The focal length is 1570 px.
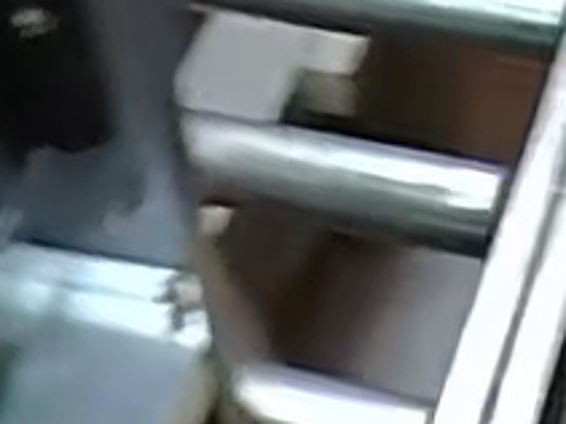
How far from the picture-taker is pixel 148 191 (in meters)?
0.379

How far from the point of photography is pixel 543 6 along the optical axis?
88.3 centimetres

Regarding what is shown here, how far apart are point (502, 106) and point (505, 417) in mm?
316

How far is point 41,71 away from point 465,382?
14.52 inches

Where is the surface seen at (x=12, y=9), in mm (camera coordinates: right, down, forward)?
(-58, -44, 346)

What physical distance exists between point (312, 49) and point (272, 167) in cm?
33.6

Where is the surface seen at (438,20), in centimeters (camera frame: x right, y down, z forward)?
(9.0, -11.1, 90.6)

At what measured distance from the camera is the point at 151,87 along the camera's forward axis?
357mm

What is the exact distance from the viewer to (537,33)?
890 mm

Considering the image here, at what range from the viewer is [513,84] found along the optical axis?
0.921 m

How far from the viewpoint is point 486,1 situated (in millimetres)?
892

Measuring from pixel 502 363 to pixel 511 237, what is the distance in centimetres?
8.4

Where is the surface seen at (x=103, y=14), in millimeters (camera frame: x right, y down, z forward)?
(-38, -42, 342)

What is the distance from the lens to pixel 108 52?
0.350 m

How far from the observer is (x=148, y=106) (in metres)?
0.361

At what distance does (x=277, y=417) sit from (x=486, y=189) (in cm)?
17.0

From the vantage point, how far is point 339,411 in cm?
70.1
